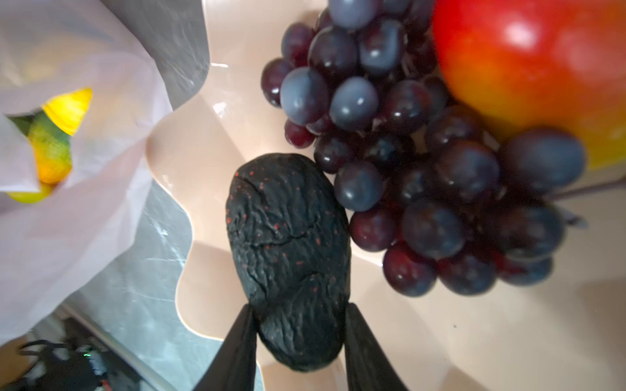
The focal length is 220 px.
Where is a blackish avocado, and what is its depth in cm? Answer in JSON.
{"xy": [285, 215], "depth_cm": 8.5}
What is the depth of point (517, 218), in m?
0.071
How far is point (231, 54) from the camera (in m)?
0.122
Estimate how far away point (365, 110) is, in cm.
8.2
